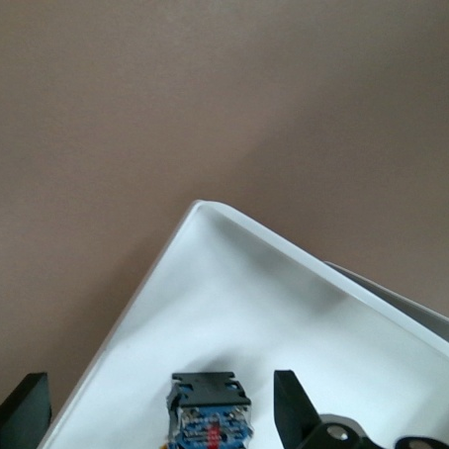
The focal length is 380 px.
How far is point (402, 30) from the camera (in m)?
0.320
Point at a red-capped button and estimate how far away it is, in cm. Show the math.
Pixel: (213, 429)
Edges: (169, 423), (250, 423)
Size in pixels = 250 - 169 = 81 px
Real size: about 3.7 cm
Distance = focal length * real size / size in pixels = 380 * 3.7 / 81 = 17.4 cm
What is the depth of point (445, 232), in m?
0.371
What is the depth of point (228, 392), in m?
0.178
